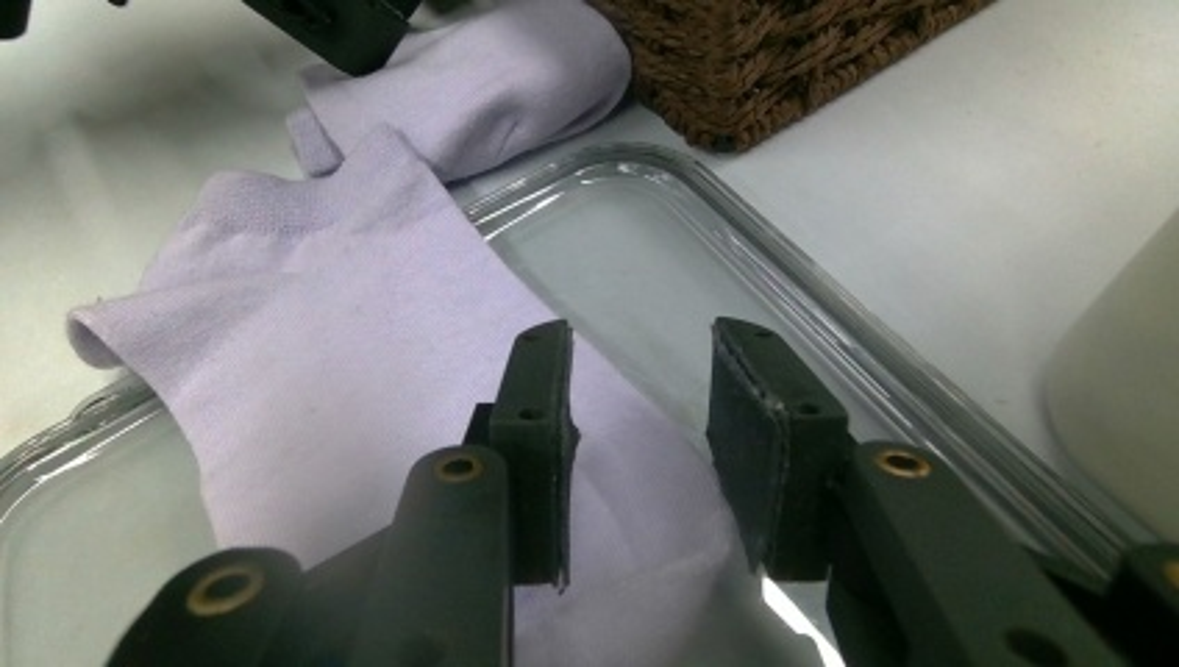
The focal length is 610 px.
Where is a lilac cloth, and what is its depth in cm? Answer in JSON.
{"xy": [493, 84], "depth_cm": 16.2}
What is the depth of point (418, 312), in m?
0.14
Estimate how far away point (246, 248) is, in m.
0.15
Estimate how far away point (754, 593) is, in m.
0.11
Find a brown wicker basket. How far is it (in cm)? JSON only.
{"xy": [743, 62], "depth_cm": 14.6}
